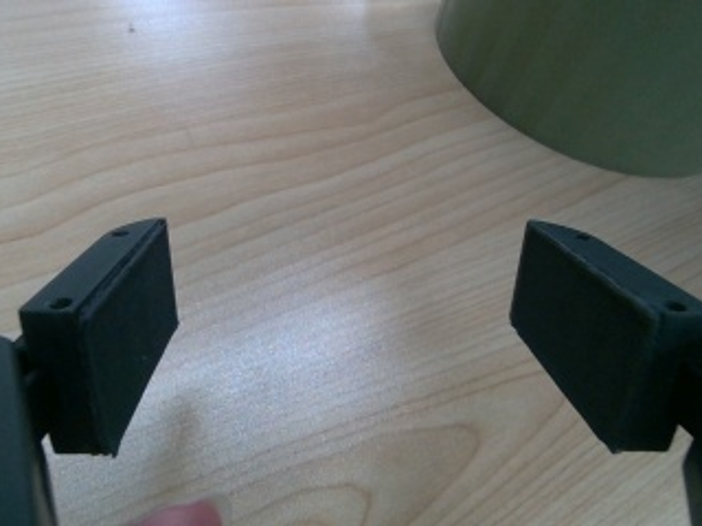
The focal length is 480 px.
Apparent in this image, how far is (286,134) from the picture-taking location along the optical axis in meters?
0.188

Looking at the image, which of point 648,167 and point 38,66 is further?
point 648,167

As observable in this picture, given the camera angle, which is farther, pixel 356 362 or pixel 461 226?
pixel 461 226

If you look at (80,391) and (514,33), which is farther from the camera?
(514,33)

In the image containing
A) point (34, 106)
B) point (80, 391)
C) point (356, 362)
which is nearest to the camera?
point (80, 391)

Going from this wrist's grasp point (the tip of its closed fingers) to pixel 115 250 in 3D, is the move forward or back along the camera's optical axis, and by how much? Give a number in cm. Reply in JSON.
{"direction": "back", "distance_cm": 2.3}

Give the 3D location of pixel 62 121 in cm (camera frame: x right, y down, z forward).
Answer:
(-10.7, -5.3, 16.9)

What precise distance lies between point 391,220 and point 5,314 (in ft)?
0.413

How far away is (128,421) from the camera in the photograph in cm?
8.0

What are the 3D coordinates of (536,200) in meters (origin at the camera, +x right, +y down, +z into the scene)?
(0.074, -0.025, 0.197)

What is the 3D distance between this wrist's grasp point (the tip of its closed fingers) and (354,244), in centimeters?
5.9

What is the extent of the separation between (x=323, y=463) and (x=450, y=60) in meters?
0.195

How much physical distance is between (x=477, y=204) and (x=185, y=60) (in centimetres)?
13.8

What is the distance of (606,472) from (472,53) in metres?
0.174

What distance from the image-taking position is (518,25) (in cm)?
19.3

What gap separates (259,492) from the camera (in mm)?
118

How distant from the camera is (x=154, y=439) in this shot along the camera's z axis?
0.119 m

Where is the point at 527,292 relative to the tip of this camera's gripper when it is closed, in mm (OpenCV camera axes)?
(41, 11, -2)

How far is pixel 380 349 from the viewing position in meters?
0.147

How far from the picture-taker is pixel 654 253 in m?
0.195

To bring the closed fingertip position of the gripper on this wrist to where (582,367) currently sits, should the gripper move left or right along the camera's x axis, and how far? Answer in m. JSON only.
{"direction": "right", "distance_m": 0.045}

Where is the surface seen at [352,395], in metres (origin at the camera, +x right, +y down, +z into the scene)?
(0.000, 0.038, 0.137)

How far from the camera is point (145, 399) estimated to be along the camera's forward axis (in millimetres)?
124

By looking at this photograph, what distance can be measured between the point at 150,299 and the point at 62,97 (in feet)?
0.432

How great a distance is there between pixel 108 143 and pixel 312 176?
7.6 cm

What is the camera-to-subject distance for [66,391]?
68 mm

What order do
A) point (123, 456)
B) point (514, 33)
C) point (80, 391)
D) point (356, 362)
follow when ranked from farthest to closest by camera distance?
point (514, 33) → point (356, 362) → point (123, 456) → point (80, 391)
